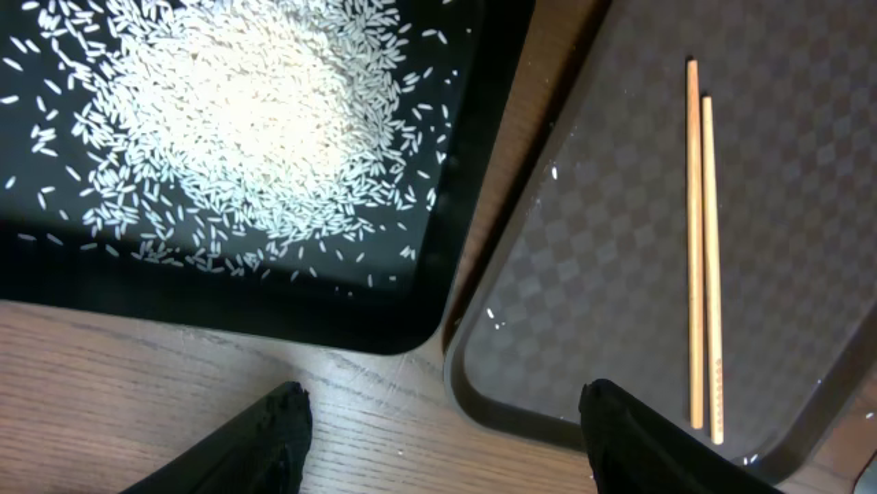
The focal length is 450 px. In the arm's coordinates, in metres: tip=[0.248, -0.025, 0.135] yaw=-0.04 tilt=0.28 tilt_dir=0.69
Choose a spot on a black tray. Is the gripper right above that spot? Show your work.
Black tray: at (381, 320)
Spot straight below the gripper: (382, 239)
Gap right in the picture ≈ -0.002 m
Gap up in the picture ≈ -0.042 m
Picture right, in the arm's axes = (cos(yaw), sin(yaw)) = (cos(-0.04), sin(-0.04)) = (0.999, -0.040)
Picture up, in the arm's axes = (-sin(yaw), cos(yaw)) = (0.040, 0.999)
Move = gap right * picture right + gap up * picture up = -0.002 * (0.999, -0.040) + (-0.042) * (0.040, 0.999) = (-0.004, -0.042) m
Target = tip + move = (0.248, -0.025) + (-0.004, -0.042) = (0.244, -0.067) m
Length of the move = sqrt((-0.004)^2 + (-0.042)^2) = 0.042 m
Lined up (within 0.02 m)? 0.042 >= 0.02, so no
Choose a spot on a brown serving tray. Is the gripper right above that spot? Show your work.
Brown serving tray: at (577, 316)
Spot straight below the gripper: (382, 239)
Gap right in the picture ≈ 0.115 m
Gap up in the picture ≈ -0.052 m
Picture right, in the arm's axes = (cos(yaw), sin(yaw)) = (cos(-0.04), sin(-0.04)) = (0.999, -0.040)
Picture up, in the arm's axes = (-sin(yaw), cos(yaw)) = (0.040, 0.999)
Move = gap right * picture right + gap up * picture up = 0.115 * (0.999, -0.040) + (-0.052) * (0.040, 0.999) = (0.113, -0.057) m
Target = tip + move = (0.248, -0.025) + (0.113, -0.057) = (0.361, -0.082) m
Length of the move = sqrt(0.113^2 + (-0.057)^2) = 0.127 m
Lined up (within 0.02 m)? 0.127 >= 0.02, so no
